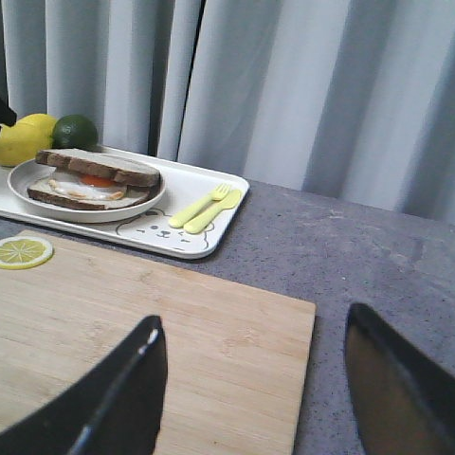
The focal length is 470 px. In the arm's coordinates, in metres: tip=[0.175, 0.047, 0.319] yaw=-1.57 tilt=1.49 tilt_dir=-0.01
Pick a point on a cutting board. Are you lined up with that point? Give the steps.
Cutting board: pixel (30, 329)
Where the gripper would land if it went straight down: below the image
Gap right in the image ≈ -0.162 m
Gap up in the image ≈ 0.214 m
Image right, in the arm's axes = (cos(yaw), sin(yaw)) = (cos(-1.57), sin(-1.57)) = (0.001, -1.000)
Image up, in the arm's axes = (-sin(yaw), cos(yaw)) = (1.000, 0.001)
Move = gap right * image right + gap up * image up = -0.162 * (0.001, -1.000) + 0.214 * (1.000, 0.001) = (0.214, 0.162) m
Goal = tip + move = (0.175, 0.047) + (0.214, 0.162) = (0.389, 0.209) m
Distance to move = sqrt(0.214^2 + 0.162^2) = 0.268 m
Lined up (within 0.02 m)? 0.268 >= 0.02, so no
